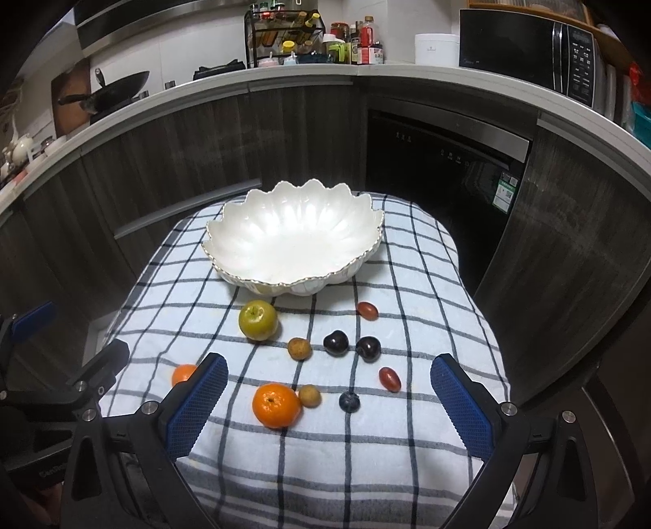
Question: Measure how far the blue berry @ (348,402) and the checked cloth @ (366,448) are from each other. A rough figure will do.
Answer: roughly 51 mm

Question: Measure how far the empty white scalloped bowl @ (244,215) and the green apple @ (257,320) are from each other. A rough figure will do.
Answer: roughly 246 mm

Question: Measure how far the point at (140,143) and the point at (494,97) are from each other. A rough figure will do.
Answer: roughly 930 mm

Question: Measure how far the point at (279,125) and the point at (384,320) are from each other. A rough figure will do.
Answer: roughly 711 mm

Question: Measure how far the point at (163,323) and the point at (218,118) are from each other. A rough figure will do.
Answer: roughly 628 mm

